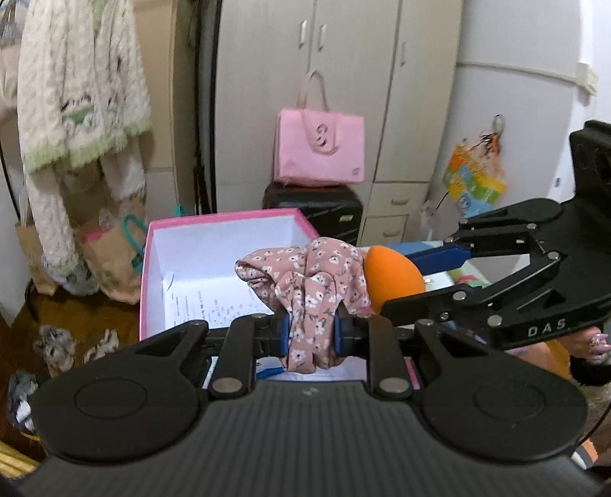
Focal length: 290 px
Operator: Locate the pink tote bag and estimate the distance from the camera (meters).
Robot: (x=319, y=148), 0.971m
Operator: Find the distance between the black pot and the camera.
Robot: not in this picture
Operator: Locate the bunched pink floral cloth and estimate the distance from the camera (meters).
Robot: (x=309, y=283), 0.133m
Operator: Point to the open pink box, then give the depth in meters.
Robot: (x=219, y=221), 0.362m
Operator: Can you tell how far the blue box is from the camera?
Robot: blue box not found
